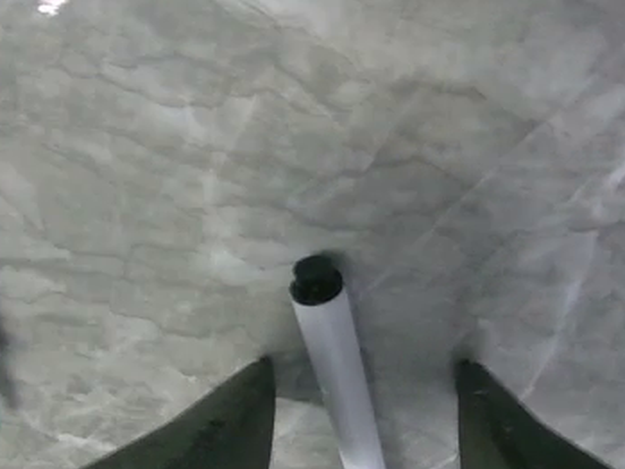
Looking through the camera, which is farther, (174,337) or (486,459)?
(174,337)

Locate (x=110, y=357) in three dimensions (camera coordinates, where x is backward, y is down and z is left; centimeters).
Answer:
(-15.1, 2.6, 4.2)

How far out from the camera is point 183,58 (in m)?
0.111

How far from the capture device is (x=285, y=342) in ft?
0.474

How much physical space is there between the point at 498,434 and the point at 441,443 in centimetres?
6.5

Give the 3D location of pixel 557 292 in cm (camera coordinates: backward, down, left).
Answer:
(-13.0, 1.1, -4.7)

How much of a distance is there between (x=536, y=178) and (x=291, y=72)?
0.044m

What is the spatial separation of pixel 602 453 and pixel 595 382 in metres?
0.026

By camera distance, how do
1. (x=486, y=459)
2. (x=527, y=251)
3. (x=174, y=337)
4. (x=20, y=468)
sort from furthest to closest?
(x=20, y=468), (x=174, y=337), (x=527, y=251), (x=486, y=459)

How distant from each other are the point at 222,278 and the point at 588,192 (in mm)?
68

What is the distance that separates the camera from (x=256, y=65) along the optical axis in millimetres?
110

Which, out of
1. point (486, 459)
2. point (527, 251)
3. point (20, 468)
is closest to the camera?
point (486, 459)

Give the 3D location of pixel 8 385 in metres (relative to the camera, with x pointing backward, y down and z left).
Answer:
(-0.160, 0.034, 0.067)

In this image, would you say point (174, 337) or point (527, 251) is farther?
point (174, 337)

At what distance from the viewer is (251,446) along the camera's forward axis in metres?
0.126

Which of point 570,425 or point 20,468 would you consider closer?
point 570,425

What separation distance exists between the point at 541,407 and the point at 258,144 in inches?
3.35

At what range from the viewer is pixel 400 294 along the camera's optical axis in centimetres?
13.4

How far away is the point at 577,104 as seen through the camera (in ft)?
0.354

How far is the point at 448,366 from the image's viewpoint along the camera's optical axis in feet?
0.472

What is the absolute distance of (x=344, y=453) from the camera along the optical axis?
15.3 centimetres

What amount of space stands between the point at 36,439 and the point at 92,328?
43 mm

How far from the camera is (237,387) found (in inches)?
5.01
